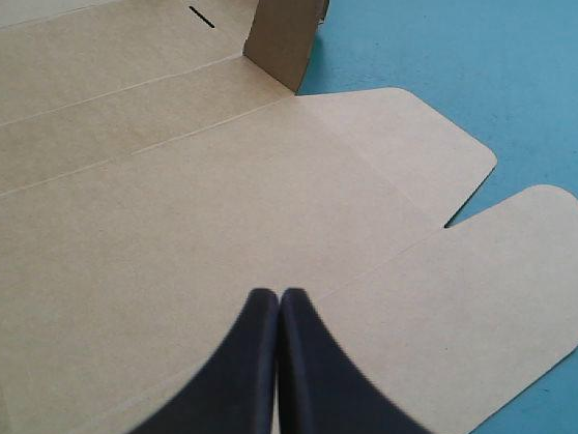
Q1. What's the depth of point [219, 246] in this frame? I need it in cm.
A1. about 33.6 cm

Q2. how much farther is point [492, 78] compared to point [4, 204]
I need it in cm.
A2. about 13.7 cm

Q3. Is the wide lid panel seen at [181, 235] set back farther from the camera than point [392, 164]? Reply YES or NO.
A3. NO

